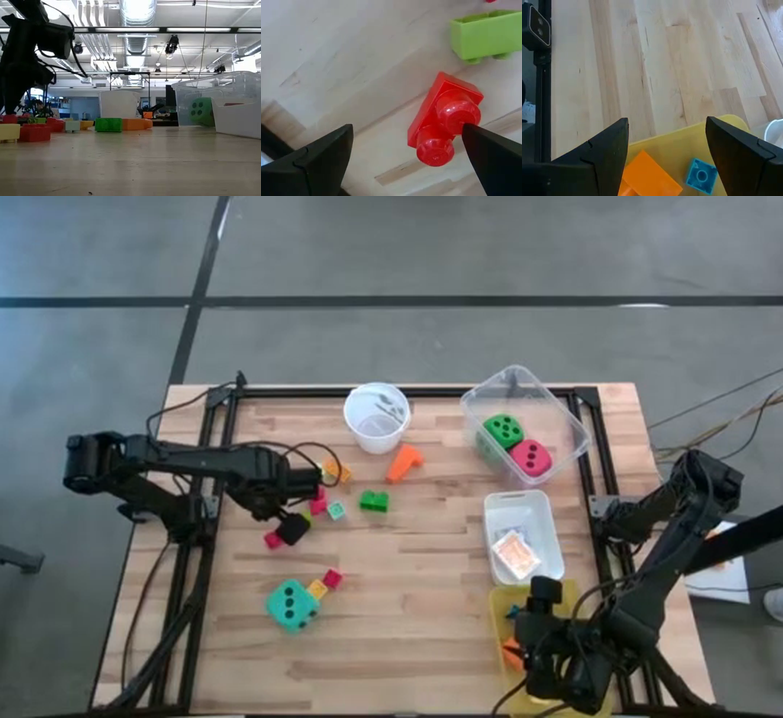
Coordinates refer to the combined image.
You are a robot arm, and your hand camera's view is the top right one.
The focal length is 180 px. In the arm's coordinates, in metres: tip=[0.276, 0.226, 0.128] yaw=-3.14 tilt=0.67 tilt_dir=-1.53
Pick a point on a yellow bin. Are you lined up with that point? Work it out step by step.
Yellow bin: pixel (661, 140)
Where the gripper would land if it went straight down: (665, 141)
Offset right in the picture ≈ -0.006 m
Offset up in the picture ≈ 0.002 m
Picture right, in the arm's axes = (cos(yaw), sin(yaw)) = (cos(-3.14), sin(-3.14)) = (-1.000, -0.002)
Picture up, in the arm's axes = (-sin(yaw), cos(yaw)) = (0.002, -1.000)
Move = offset right * picture right + offset up * picture up = -0.006 * (-1.000, -0.002) + 0.002 * (0.002, -1.000) = (0.006, -0.002) m
Goal = tip + move = (0.276, 0.226) + (0.006, -0.002) = (0.282, 0.224) m
Distance to move = sqrt(0.006^2 + (-0.002)^2) = 0.006 m
Lined up (within 0.02 m)? 0.006 < 0.02, so yes
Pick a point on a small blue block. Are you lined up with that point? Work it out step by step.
Small blue block: pixel (702, 174)
Where the gripper would land if it went straight down: (665, 141)
Offset right in the picture ≈ 0.043 m
Offset up in the picture ≈ -0.039 m
Picture right, in the arm's axes = (cos(yaw), sin(yaw)) = (cos(-3.14), sin(-3.14)) = (-1.000, -0.002)
Picture up, in the arm's axes = (-sin(yaw), cos(yaw)) = (0.002, -1.000)
Move = offset right * picture right + offset up * picture up = 0.043 * (-1.000, -0.002) + (-0.039) * (0.002, -1.000) = (-0.043, 0.039) m
Goal = tip + move = (0.276, 0.226) + (-0.043, 0.039) = (0.233, 0.265) m
Distance to move = sqrt((-0.043)^2 + 0.039^2) = 0.058 m
Lined up (within 0.02 m)? 0.058 >= 0.02, so no
